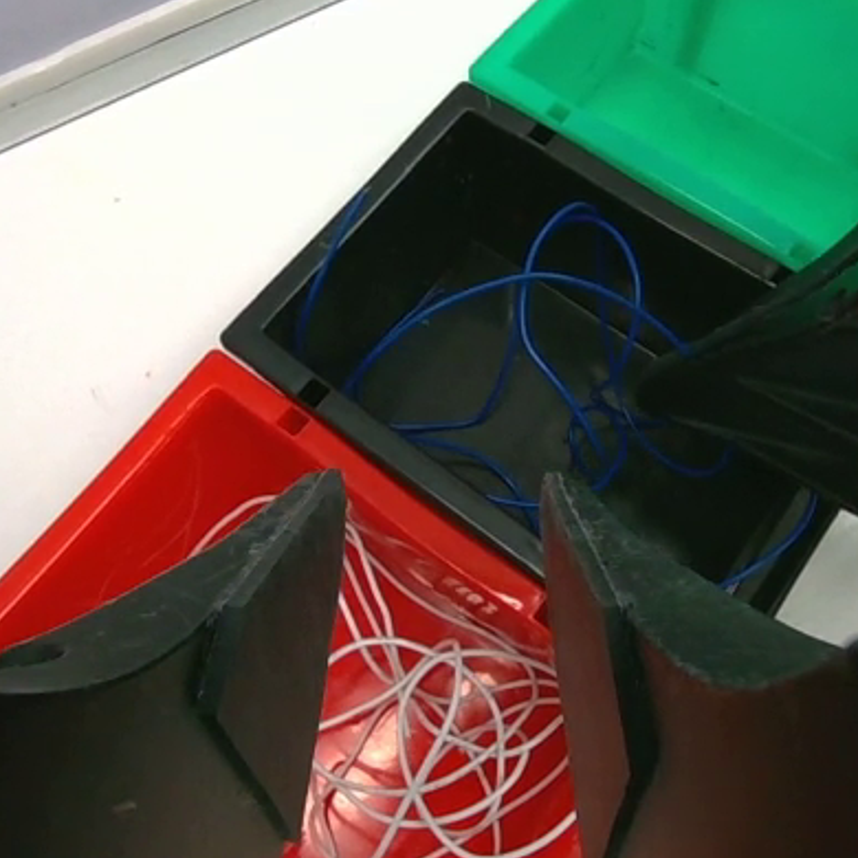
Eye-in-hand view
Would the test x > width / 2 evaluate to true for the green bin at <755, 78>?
yes
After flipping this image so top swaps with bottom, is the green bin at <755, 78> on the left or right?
right
